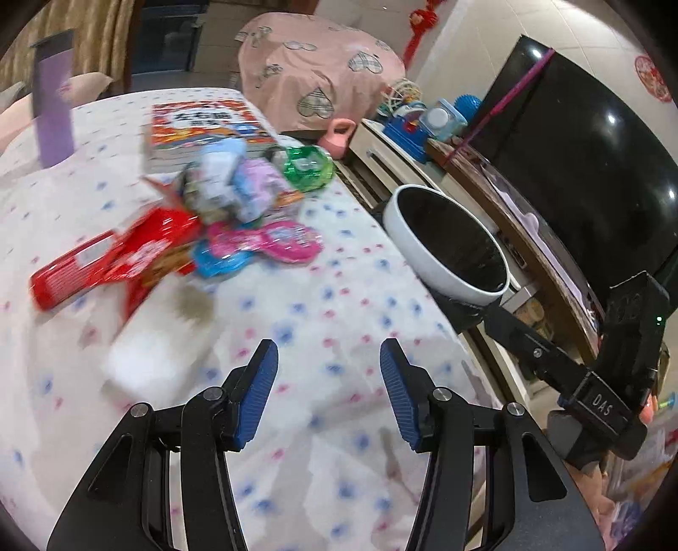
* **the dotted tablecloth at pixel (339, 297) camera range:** 22.1 centimetres
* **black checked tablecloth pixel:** no black checked tablecloth visible
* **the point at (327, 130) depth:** 133.6 centimetres
